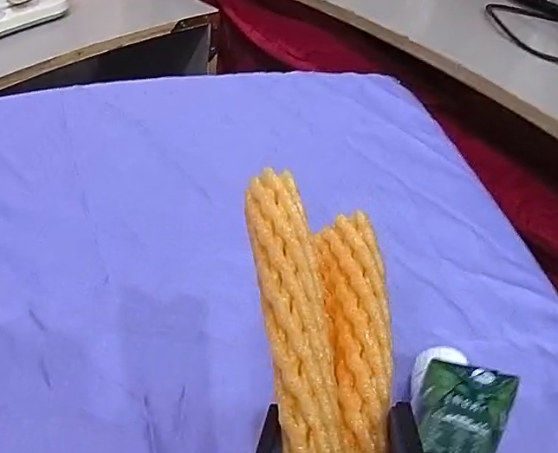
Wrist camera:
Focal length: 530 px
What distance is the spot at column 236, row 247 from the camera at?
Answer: around 32.6 centimeters
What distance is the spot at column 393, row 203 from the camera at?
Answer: around 37.3 centimeters
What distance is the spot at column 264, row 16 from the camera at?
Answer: around 70.1 centimeters
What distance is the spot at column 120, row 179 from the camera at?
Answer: around 36.1 centimeters
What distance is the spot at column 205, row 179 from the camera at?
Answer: around 36.9 centimeters
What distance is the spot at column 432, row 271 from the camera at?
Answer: around 32.9 centimeters
